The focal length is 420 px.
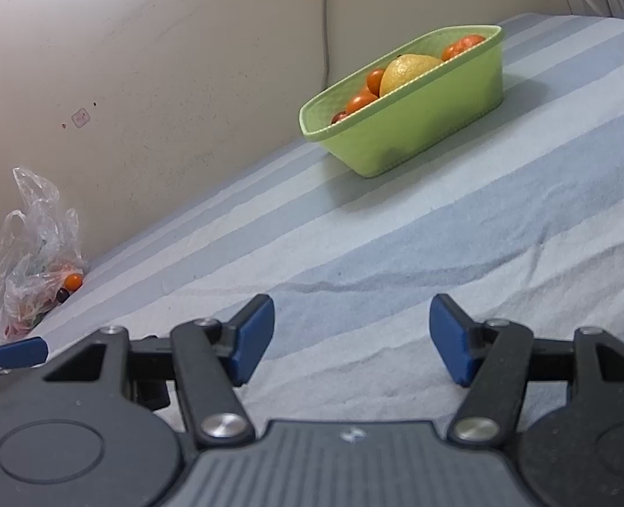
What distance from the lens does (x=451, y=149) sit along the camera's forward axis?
29.1 cm

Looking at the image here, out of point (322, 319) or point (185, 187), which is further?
point (185, 187)

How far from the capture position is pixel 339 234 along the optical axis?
0.29 meters

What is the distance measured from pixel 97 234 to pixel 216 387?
30.32 inches

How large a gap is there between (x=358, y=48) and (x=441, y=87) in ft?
1.07

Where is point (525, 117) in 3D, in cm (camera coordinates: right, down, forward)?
(14.8, -9.2, 26.3)

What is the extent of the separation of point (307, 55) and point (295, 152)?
154mm

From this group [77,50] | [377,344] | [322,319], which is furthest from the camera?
[77,50]

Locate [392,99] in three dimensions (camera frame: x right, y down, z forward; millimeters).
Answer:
(55, -104, 278)

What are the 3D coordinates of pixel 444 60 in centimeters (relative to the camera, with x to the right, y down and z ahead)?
(10.4, -15.1, 30.6)

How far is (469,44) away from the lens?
291 mm

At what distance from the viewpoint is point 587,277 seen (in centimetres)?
14.8

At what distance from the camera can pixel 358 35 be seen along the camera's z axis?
54.4cm

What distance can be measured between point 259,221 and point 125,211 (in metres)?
0.43

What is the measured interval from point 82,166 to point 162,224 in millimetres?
199

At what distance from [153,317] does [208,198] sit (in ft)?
0.91

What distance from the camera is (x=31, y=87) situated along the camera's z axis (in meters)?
0.60

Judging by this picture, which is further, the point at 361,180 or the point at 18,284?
the point at 18,284

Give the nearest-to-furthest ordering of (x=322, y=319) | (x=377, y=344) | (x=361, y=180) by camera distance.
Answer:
(x=377, y=344) → (x=322, y=319) → (x=361, y=180)

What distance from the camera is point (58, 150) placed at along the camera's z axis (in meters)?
0.66

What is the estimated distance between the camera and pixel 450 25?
1.731 ft

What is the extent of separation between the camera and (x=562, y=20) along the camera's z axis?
0.38m

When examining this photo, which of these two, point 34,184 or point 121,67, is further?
point 34,184
